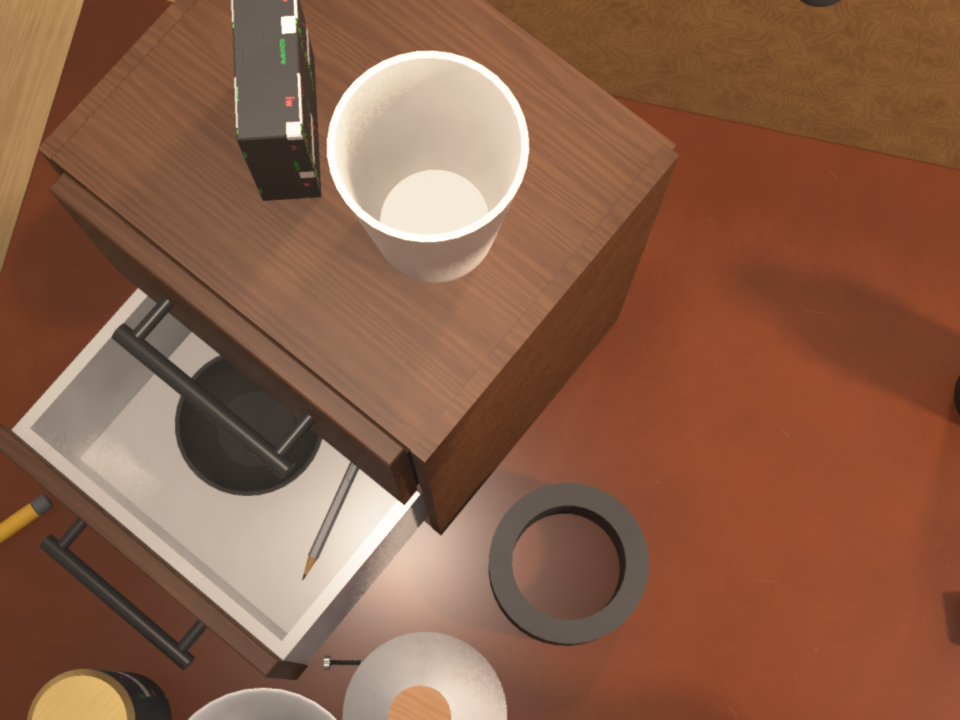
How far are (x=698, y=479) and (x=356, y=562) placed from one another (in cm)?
27.6

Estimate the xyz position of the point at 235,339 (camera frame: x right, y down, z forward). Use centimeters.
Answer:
(-12.1, -1.0, 75.7)

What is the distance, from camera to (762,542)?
1.067 metres

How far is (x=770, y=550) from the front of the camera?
106.5cm

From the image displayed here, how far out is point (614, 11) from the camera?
1505 millimetres

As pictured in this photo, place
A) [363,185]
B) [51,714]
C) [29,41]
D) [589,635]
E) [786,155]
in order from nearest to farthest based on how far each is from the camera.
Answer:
[363,185], [51,714], [589,635], [786,155], [29,41]

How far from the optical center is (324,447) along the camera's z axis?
1.069 meters

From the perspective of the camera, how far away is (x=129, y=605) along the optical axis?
966mm

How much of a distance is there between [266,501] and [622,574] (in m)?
0.251

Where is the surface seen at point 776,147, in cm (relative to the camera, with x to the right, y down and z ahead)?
(22.0, -15.8, 113.0)

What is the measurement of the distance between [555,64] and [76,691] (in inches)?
18.71

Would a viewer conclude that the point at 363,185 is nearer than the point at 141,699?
Yes

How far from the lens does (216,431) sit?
1.066m

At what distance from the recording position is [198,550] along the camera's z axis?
1053mm

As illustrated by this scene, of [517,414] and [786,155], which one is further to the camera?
[786,155]

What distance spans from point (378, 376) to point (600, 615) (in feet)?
1.105

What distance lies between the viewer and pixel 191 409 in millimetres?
1052
